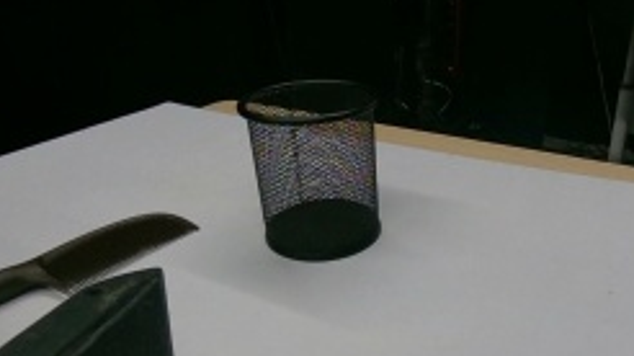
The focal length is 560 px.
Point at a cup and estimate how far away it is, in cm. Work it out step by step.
Position in the image: (326, 233)
Edges: (305, 80), (313, 258)
Size in pixels = √((313 - 305)² + (258 - 80)²) = 178 px
True size ≈ 12.4 cm
Depth = focal length × true size / size in pixels = 560 × 12.4 / 178 = 39.0 cm
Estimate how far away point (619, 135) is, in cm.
163.3
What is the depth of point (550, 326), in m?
0.307
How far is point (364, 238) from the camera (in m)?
0.382
